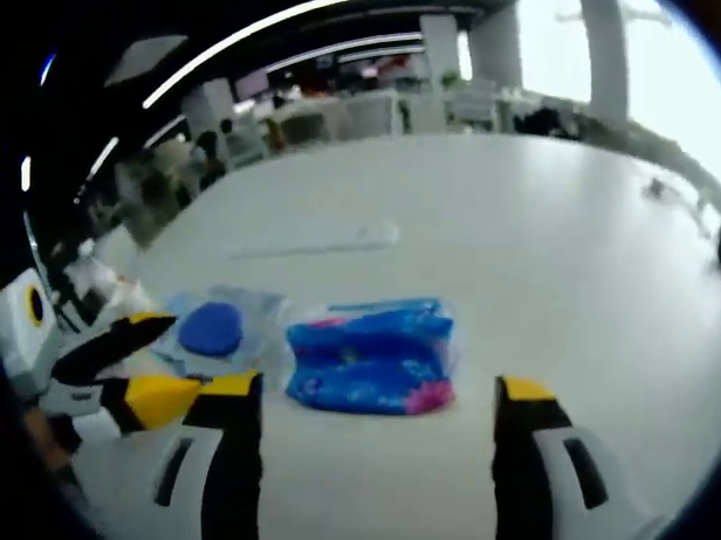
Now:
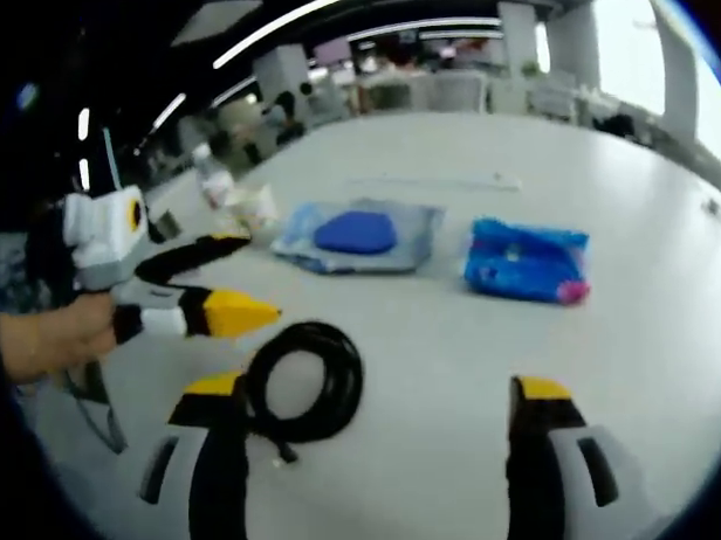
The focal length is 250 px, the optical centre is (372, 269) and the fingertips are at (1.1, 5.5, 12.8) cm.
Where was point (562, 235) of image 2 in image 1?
[411, 324]
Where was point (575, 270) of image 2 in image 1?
[434, 367]
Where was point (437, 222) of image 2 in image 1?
[273, 315]
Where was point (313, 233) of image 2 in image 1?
[178, 330]
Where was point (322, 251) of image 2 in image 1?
[185, 352]
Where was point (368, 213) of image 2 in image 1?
[221, 304]
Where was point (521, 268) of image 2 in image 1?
[358, 374]
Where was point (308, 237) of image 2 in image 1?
[174, 335]
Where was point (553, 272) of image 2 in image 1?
[400, 375]
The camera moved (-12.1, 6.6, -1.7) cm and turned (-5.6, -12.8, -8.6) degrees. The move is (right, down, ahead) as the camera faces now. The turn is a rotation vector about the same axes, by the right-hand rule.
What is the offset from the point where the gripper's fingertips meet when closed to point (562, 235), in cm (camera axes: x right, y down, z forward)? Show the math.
In image 1: (411, 324)
Lens distortion: too large to triangulate
Estimated depth ≈ 19.7 cm
Right of the camera ≈ 19.1 cm
Down from the camera ≈ -3.4 cm
Offset = (right, down, depth) − fingertips = (19.1, -3.4, 19.7) − (1.1, 5.5, 12.8) = (18.0, -8.9, 6.9) cm
Between the fingers? no
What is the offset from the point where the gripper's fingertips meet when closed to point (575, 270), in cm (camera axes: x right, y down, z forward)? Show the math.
In image 1: (434, 367)
Lens distortion: too large to triangulate
Estimated depth ≈ 18.3 cm
Right of the camera ≈ 19.6 cm
Down from the camera ≈ 0.1 cm
Offset = (right, down, depth) − fingertips = (19.6, 0.1, 18.3) − (1.1, 5.5, 12.8) = (18.5, -5.4, 5.5) cm
Between the fingers? no
